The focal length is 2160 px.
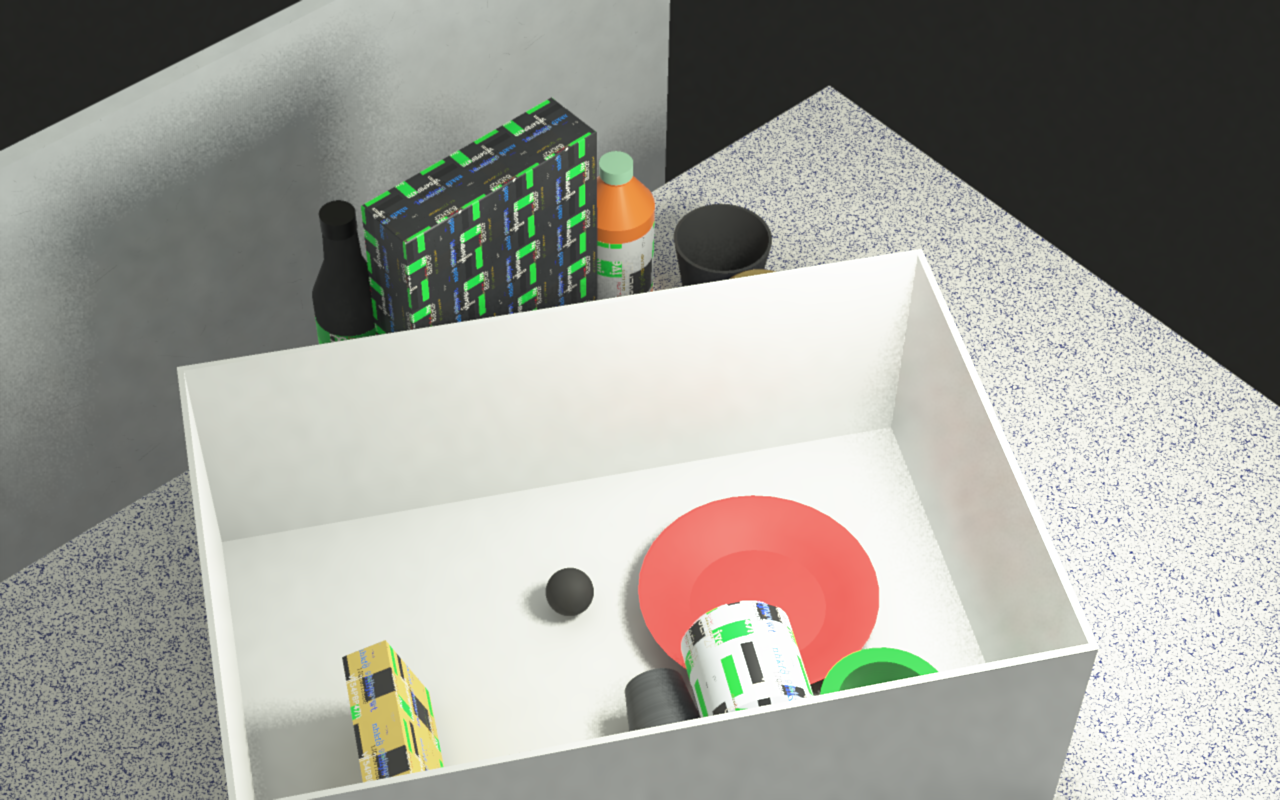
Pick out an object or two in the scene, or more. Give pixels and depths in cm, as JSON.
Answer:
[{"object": "plate", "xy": [765, 568], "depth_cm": 180.4}, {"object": "box", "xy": [489, 227], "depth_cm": 175.9}]

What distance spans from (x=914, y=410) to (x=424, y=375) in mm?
420

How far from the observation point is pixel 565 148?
176.9 centimetres

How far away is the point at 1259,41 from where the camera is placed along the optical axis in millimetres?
3504

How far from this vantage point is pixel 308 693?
1.723m

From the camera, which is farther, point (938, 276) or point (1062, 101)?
point (1062, 101)

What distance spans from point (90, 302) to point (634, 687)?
715 millimetres

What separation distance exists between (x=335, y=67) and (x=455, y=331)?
500mm

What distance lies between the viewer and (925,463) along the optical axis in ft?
5.989

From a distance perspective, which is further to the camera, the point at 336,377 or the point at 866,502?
the point at 866,502

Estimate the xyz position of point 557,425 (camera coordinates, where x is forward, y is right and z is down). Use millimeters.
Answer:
(1807, -69, 21)

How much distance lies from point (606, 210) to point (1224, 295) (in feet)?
4.921

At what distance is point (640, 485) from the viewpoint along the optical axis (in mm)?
1866

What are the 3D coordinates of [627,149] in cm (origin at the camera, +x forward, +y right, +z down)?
(250.3, -1.4, -29.0)

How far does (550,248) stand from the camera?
1.836 metres

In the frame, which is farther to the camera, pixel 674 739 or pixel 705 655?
pixel 705 655

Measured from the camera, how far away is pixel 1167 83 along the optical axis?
343.3cm

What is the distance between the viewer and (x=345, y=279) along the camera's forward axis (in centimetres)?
179.0
